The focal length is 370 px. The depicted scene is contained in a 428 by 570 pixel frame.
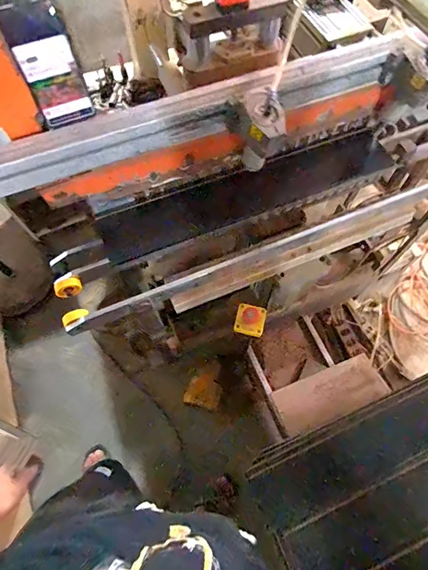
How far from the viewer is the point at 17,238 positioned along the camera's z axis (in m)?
1.816

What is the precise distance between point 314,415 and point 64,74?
121.4 cm

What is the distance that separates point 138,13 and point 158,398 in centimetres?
137.7

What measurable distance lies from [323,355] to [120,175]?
0.975 m

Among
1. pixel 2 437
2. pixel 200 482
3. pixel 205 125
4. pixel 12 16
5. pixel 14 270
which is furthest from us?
pixel 14 270

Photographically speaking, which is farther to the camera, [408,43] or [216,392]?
[216,392]

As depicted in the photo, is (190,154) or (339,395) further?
(339,395)

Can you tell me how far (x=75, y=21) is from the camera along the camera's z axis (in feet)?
4.639

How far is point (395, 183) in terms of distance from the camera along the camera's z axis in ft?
3.305

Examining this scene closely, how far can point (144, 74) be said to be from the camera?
3.505 ft

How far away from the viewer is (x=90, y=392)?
5.309ft

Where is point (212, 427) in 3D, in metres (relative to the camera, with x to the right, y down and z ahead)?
(-0.005, 0.587, 1.550)

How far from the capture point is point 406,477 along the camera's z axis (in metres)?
0.851

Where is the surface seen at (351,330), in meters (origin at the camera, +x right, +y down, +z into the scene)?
(0.593, 0.195, 1.580)

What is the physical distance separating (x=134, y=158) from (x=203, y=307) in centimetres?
61.4

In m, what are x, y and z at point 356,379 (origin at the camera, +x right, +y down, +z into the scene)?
(0.494, 0.328, 1.285)

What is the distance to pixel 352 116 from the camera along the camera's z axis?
779 millimetres

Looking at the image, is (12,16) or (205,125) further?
(205,125)

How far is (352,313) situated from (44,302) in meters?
1.387

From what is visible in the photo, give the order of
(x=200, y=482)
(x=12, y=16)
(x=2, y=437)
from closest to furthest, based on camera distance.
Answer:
1. (x=12, y=16)
2. (x=2, y=437)
3. (x=200, y=482)

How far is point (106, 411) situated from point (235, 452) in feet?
1.879

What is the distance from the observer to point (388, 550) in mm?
791

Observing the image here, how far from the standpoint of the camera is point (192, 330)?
115.9cm
